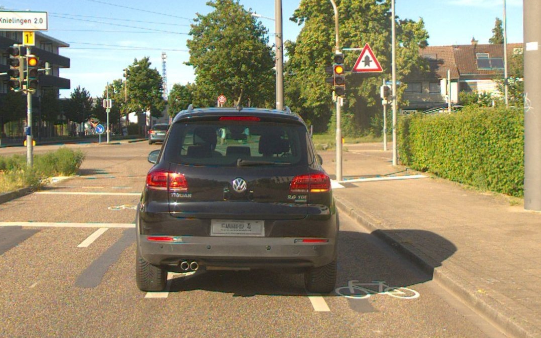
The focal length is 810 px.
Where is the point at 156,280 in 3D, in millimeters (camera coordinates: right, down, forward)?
(-1016, 944, 7277)

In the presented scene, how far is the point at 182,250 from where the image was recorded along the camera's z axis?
689 cm

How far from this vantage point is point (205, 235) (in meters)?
6.89

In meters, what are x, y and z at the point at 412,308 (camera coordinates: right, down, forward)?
(1.20, 1.11, 6.91)

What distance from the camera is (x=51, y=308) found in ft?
22.4

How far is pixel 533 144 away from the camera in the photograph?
42.9 ft

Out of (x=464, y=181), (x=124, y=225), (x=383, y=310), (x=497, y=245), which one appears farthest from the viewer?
(x=464, y=181)

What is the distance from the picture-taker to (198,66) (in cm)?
7235

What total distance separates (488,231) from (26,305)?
624 centimetres

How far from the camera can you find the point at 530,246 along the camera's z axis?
9.32 meters

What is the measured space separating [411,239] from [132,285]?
389cm

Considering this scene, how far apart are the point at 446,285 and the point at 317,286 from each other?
1391 mm

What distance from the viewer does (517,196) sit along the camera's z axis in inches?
594

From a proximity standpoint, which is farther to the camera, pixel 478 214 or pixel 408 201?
pixel 408 201

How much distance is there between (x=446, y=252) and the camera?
30.2 ft

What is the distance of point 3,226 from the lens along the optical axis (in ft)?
39.6

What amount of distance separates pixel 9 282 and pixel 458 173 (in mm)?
13179

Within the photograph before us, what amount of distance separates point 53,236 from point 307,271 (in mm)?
4778

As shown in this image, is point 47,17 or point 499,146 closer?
point 499,146

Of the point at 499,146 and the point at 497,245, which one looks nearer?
the point at 497,245

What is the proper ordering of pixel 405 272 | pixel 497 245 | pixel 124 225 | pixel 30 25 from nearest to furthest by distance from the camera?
pixel 405 272, pixel 497 245, pixel 124 225, pixel 30 25

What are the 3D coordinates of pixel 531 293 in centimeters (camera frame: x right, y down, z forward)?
(221, 101, 699)

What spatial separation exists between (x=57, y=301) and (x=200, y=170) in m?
1.64
